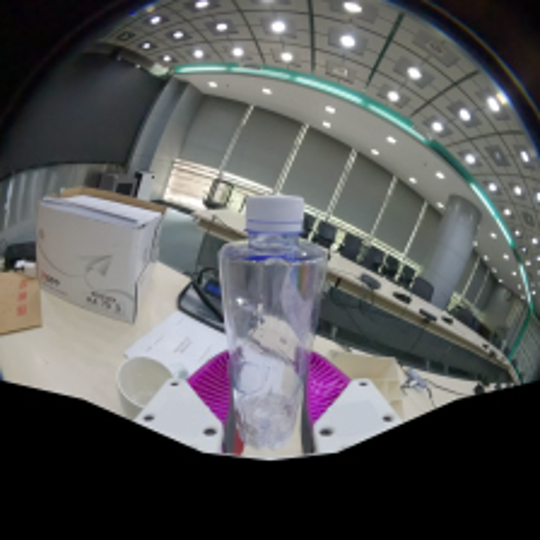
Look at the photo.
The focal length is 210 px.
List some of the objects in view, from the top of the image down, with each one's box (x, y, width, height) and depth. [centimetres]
1. black office chair: [202, 178, 32, 32], 472.8 cm
2. black office chair: [313, 222, 25, 26], 473.8 cm
3. black office chair: [340, 234, 22, 29], 475.8 cm
4. black office chair: [362, 246, 21, 26], 488.0 cm
5. black office chair: [381, 256, 19, 24], 499.8 cm
6. black office chair: [398, 265, 17, 24], 506.2 cm
7. black office chair: [410, 277, 24, 24], 274.4 cm
8. white paper sheet: [125, 311, 102, 67], 40.5 cm
9. beige tray: [328, 350, 77, 69], 43.2 cm
10. white cup: [116, 357, 58, 62], 22.1 cm

